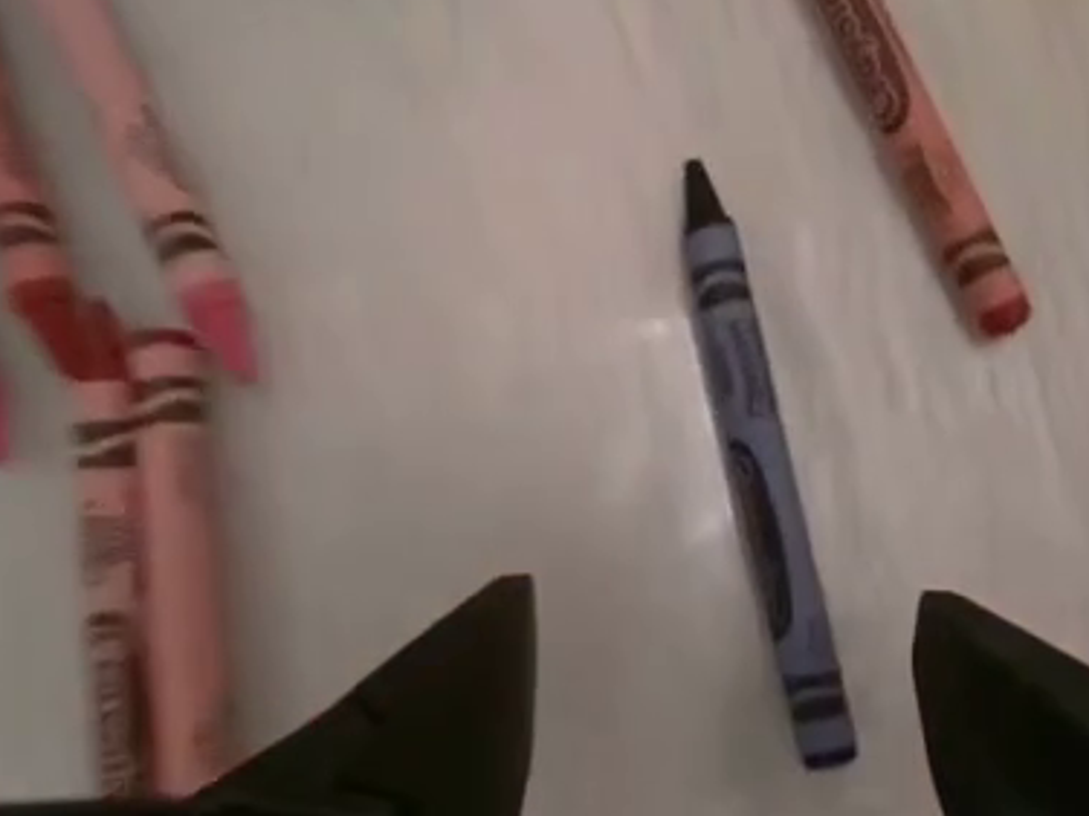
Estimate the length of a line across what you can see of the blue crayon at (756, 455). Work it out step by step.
Real span ≈ 10.3 cm
Edges: (688, 164), (829, 767)
Span in the image = sqrt((829 - 688)^2 + (767 - 164)^2) = 619 px
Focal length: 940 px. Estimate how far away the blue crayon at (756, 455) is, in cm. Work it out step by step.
Depth = focal length * real span / span in the image = 940 * 10.3 / 619 = 15.6 cm
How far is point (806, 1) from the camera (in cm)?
16.9
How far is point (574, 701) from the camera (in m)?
0.154
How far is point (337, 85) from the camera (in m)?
0.160
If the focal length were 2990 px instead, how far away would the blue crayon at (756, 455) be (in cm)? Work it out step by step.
Depth = focal length * real span / span in the image = 2990 * 10.3 / 619 = 49.8 cm
